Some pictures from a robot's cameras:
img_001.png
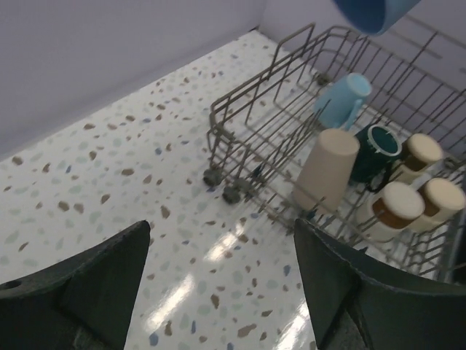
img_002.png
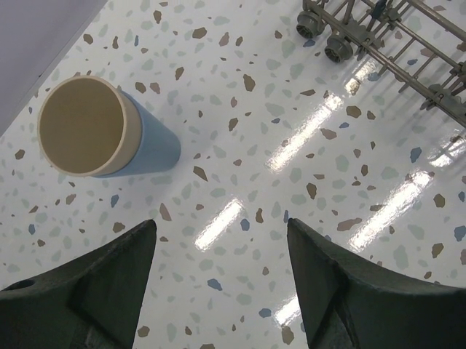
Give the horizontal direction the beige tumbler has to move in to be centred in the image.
Right
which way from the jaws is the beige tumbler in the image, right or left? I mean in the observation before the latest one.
Right
